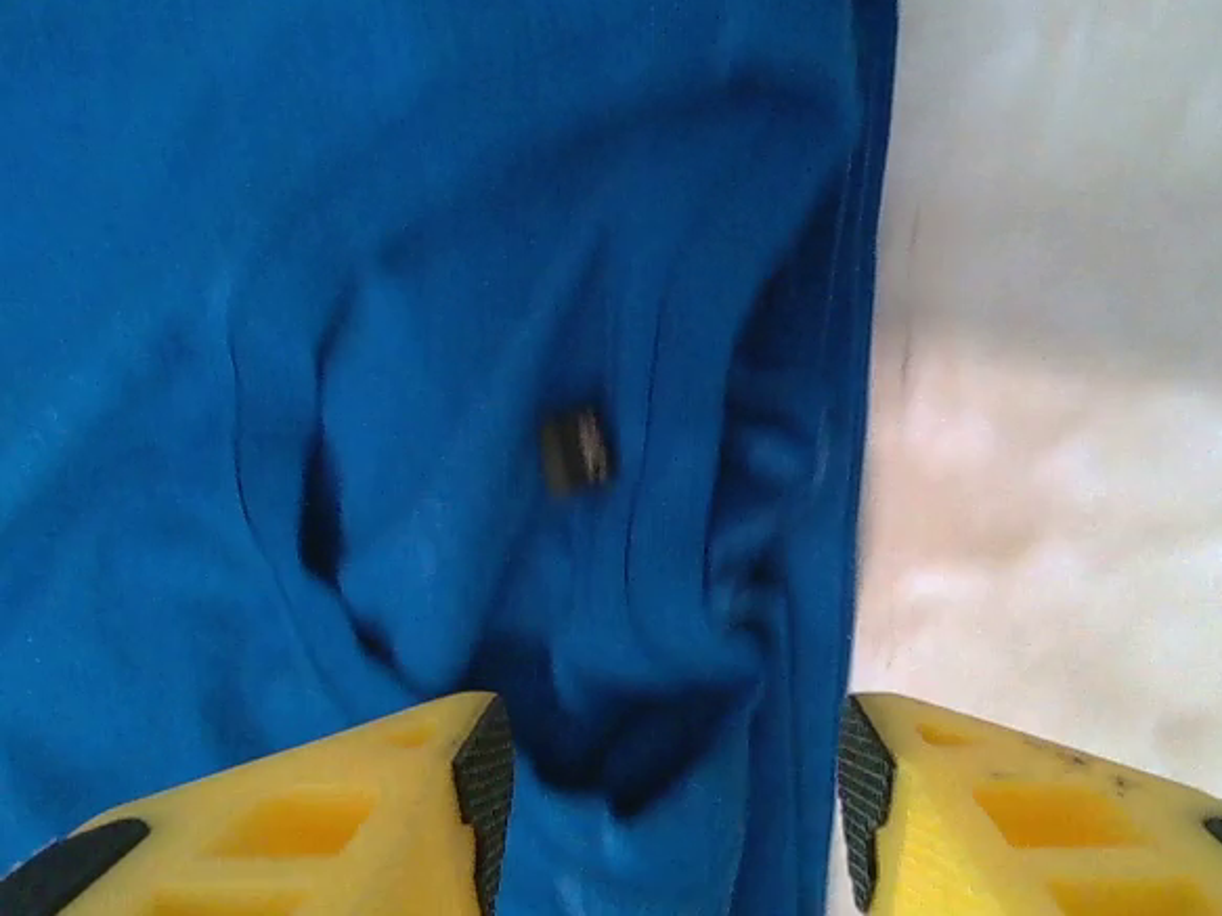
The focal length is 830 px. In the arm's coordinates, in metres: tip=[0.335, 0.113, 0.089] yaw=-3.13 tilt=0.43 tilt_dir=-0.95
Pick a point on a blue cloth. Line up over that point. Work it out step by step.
Blue cloth: pixel (239, 313)
Where the gripper would land: (762, 572)
Error right in the picture ~ -0.102 m
Error up in the picture ~ 0.050 m
Picture right, in the arm's axes = (cos(yaw), sin(yaw)) = (cos(-3.13), sin(-3.13)) = (-1.000, -0.012)
Picture up, in the arm's axes = (-sin(yaw), cos(yaw)) = (0.012, -1.000)
Move = error right * picture right + error up * picture up = -0.102 * (-1.000, -0.012) + 0.050 * (0.012, -1.000) = (0.103, -0.049) m
Goal = tip + move = (0.335, 0.113) + (0.103, -0.049) = (0.438, 0.064) m
Length of the move = sqrt(0.103**2 + (-0.049)**2) = 0.114 m
Lined up before moving (within 0.02 m)? 0.114 >= 0.02, so no
